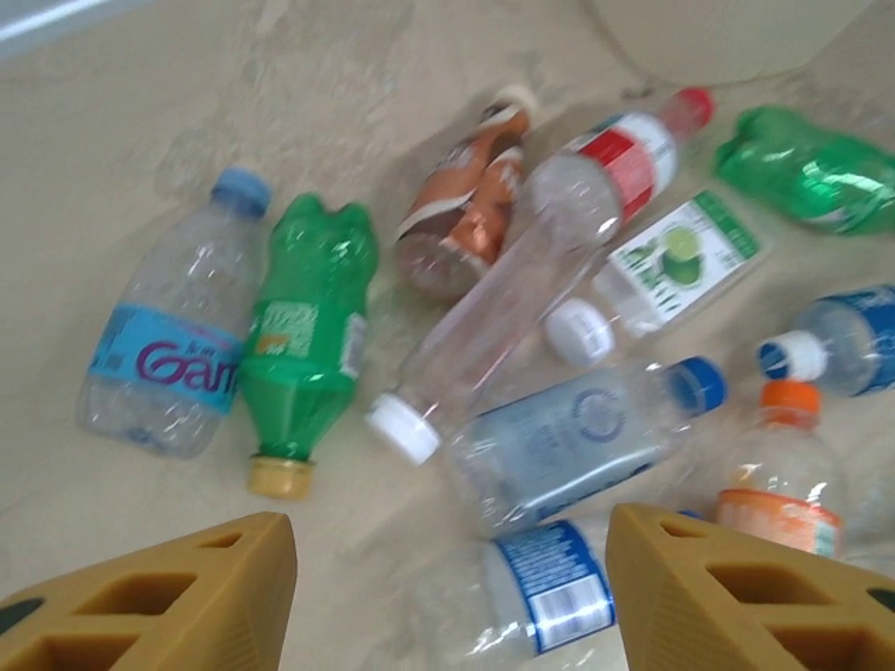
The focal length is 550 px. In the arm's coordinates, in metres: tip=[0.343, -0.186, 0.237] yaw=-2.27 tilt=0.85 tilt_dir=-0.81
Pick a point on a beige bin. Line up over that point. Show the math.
Beige bin: at (681, 41)
Spot straight below the gripper: (393, 544)
Gap right in the image ≈ 0.193 m
Gap up in the image ≈ 0.345 m
Image right, in the arm's axes = (cos(yaw), sin(yaw)) = (cos(-2.27), sin(-2.27)) = (-0.644, -0.765)
Image up, in the arm's axes = (-sin(yaw), cos(yaw)) = (0.765, -0.644)
Move = gap right × image right + gap up × image up = 0.193 × (-0.644, -0.765) + 0.345 × (0.765, -0.644) = (0.140, -0.370) m
Goal = tip + move = (0.343, -0.186) + (0.140, -0.370) = (0.483, -0.556) m
Distance to move = √(0.140² + (-0.370)²) = 0.396 m
Lined up before the move (within 0.02 m)? 0.396 ≥ 0.02, so no
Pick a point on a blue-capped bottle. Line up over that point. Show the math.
Blue-capped bottle: at (836, 345)
Spot straight below the gripper: (393, 544)
Gap right in the image ≈ 0.256 m
Gap up in the image ≈ 0.112 m
Image right, in the arm's axes = (cos(yaw), sin(yaw)) = (cos(-2.27), sin(-2.27)) = (-0.644, -0.765)
Image up, in the arm's axes = (-sin(yaw), cos(yaw)) = (0.765, -0.644)
Move = gap right × image right + gap up × image up = 0.256 × (-0.644, -0.765) + 0.112 × (0.765, -0.644) = (-0.079, -0.268) m
Goal = tip + move = (0.343, -0.186) + (-0.079, -0.268) = (0.264, -0.454) m
Distance to move = √((-0.079)² + (-0.268)²) = 0.279 m
Lined up before the move (within 0.02 m)? 0.279 ≥ 0.02, so no
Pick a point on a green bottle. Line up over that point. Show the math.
Green bottle: at (825, 178)
Spot straight below the gripper: (393, 544)
Gap right in the image ≈ 0.276 m
Gap up in the image ≈ 0.231 m
Image right, in the arm's axes = (cos(yaw), sin(yaw)) = (cos(-2.27), sin(-2.27)) = (-0.644, -0.765)
Image up, in the arm's axes = (-sin(yaw), cos(yaw)) = (0.765, -0.644)
Move = gap right × image right + gap up × image up = 0.276 × (-0.644, -0.765) + 0.231 × (0.765, -0.644) = (-0.001, -0.360) m
Goal = tip + move = (0.343, -0.186) + (-0.001, -0.360) = (0.342, -0.546) m
Distance to move = √((-0.001)² + (-0.360)²) = 0.360 m
Lined up before the move (within 0.02 m)? 0.360 ≥ 0.02, so no
